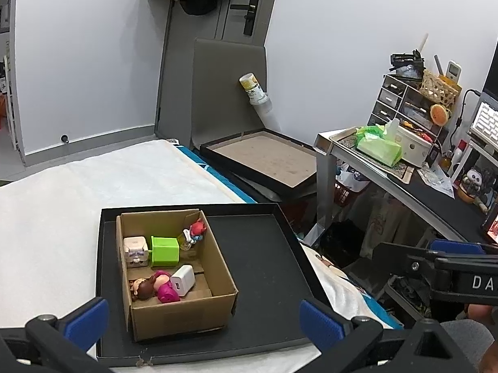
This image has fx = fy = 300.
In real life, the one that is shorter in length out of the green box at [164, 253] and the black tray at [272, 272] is the green box.
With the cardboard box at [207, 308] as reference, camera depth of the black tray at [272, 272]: farther.
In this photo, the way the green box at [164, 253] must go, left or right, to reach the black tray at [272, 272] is right.
